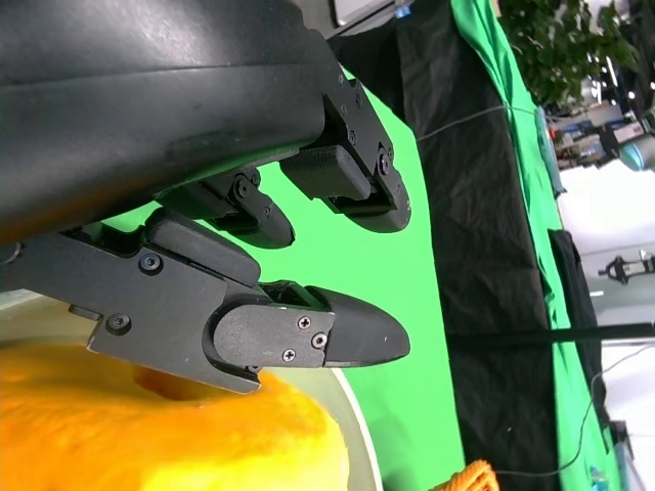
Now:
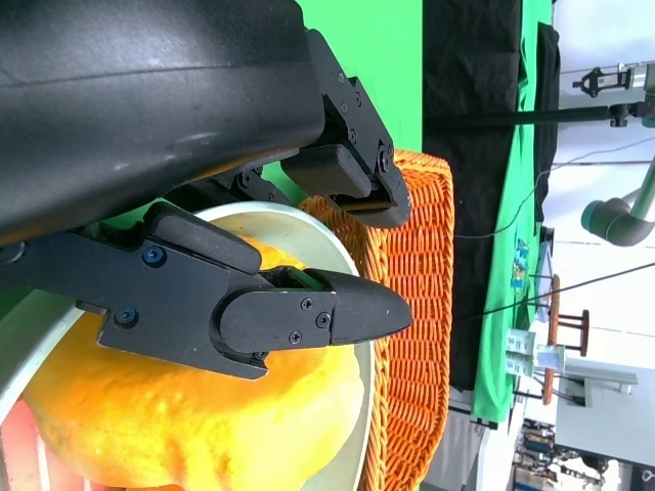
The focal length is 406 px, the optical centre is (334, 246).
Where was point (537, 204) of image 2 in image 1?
[599, 409]
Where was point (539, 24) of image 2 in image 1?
[549, 230]
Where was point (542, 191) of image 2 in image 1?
[601, 392]
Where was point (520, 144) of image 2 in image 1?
[562, 358]
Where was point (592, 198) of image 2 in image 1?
out of view
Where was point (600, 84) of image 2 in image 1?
[627, 272]
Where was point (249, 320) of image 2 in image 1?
moved
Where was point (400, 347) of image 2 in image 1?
out of view
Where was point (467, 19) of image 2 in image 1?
[478, 241]
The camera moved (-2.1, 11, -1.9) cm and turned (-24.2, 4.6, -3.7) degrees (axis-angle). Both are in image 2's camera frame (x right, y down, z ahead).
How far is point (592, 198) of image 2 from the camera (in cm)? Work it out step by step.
In image 1: out of view, so can't triangulate
Depth by eye ≈ 160.3 cm
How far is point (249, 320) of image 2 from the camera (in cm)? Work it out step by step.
In image 1: it moved, so can't triangulate
Depth by eye ≈ 9.5 cm
